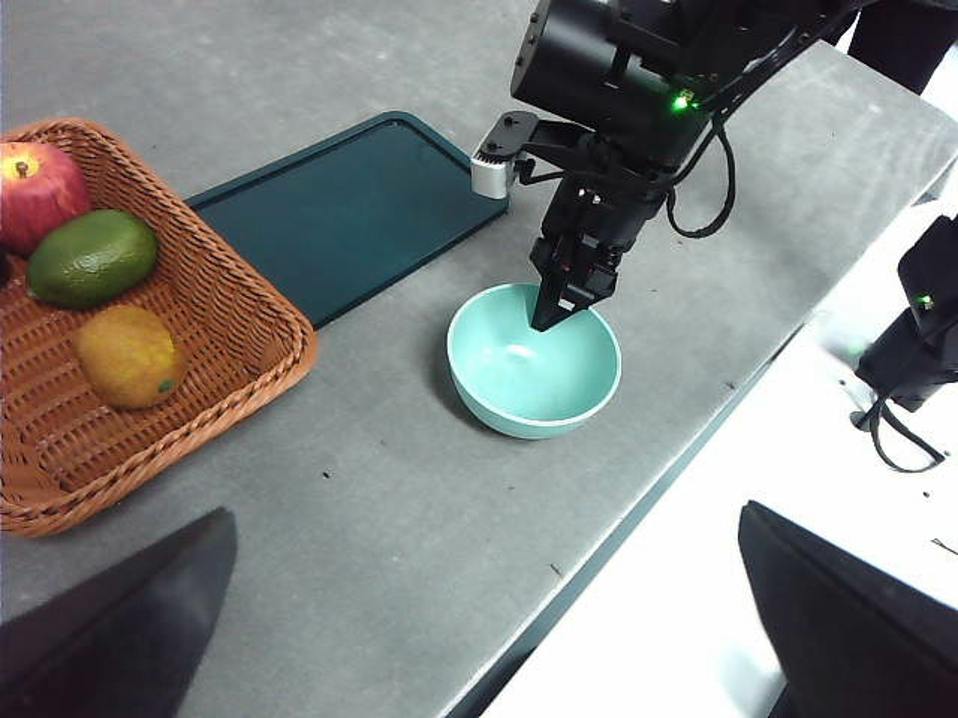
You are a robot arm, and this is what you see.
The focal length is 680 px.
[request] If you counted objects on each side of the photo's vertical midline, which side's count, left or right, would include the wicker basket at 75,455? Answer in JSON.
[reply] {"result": "left"}
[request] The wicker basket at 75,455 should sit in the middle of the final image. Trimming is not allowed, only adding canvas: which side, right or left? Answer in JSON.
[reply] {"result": "left"}
